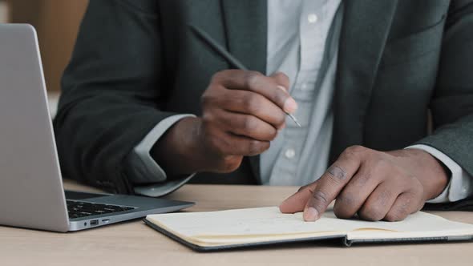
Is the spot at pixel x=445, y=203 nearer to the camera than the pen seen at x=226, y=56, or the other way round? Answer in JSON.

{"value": "spot at pixel x=445, y=203"}

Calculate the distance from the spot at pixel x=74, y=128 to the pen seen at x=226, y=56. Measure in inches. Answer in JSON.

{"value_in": 5.6}

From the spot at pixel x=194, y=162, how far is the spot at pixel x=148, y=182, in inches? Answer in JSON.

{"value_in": 1.6}

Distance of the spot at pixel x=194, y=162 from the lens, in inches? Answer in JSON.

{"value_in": 31.6}

